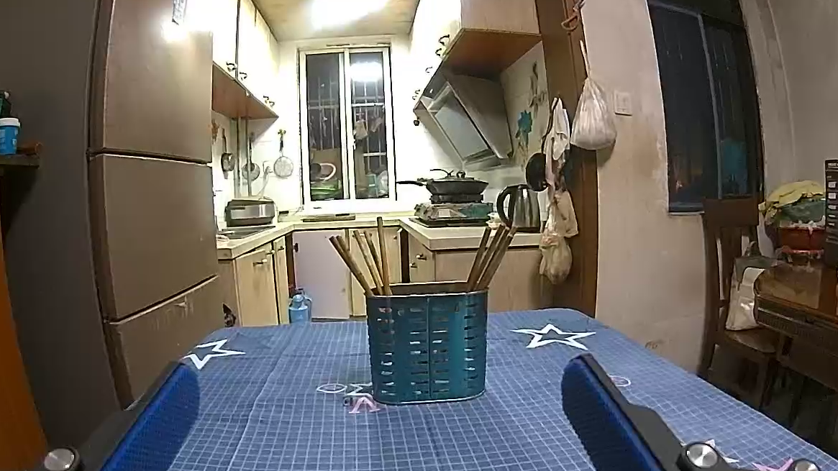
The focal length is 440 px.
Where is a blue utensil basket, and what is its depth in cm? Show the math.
Location: (424, 332)
Endpoints: (369, 345), (485, 339)
Size in pixels = √((485 − 369)² + (345 − 339)²) = 116 px
Real size ≈ 14.4 cm
Distance = focal length × real size ÷ size in pixels = 440 × 14.4 ÷ 116 = 54.6 cm
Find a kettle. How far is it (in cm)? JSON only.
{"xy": [521, 212], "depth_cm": 189.0}
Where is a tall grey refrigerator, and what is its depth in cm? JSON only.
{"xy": [101, 56], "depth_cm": 72.9}
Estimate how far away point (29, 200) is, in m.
0.772
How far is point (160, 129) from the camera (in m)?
0.963
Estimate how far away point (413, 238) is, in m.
2.483
